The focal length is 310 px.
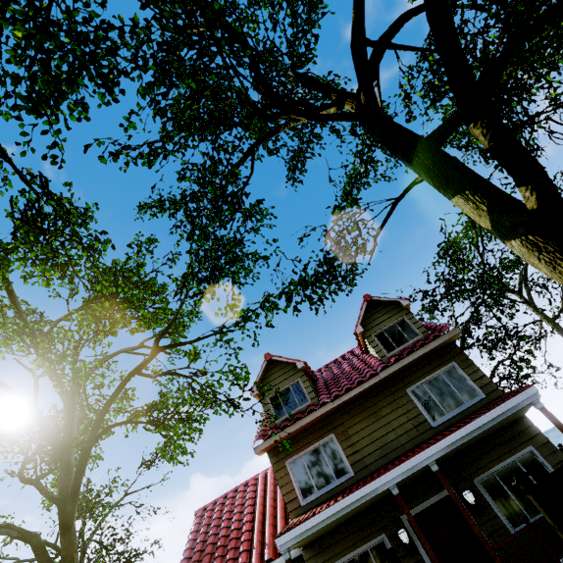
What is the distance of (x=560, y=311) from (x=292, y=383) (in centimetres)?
3423

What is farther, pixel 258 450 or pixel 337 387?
pixel 337 387

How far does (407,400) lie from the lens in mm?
11125

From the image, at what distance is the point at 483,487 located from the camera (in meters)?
9.23

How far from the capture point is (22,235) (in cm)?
873

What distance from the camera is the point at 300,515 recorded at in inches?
399

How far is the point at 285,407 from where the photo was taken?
40.9ft

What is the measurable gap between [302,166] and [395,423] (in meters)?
10.2

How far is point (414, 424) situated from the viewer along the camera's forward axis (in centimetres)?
1066

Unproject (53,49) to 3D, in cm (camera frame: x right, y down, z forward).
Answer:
(-340, -346, 457)

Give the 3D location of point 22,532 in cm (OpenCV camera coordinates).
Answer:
(-839, 809, 1025)

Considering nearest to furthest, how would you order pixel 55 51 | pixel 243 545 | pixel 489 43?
1. pixel 55 51
2. pixel 489 43
3. pixel 243 545

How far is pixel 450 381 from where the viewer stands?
11077mm

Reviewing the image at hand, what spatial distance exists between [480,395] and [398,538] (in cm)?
500

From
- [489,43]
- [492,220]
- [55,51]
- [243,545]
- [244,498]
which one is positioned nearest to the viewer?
[492,220]

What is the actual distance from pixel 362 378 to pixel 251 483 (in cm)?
760

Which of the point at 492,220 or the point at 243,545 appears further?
the point at 243,545

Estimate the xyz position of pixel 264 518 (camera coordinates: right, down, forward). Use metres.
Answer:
(-0.66, 9.04, 12.19)

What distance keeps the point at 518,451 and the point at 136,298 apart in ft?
49.5

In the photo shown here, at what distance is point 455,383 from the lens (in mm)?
10993

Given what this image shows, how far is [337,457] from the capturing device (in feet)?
35.8

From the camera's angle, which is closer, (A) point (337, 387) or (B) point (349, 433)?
(B) point (349, 433)

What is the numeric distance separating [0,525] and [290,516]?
908 centimetres
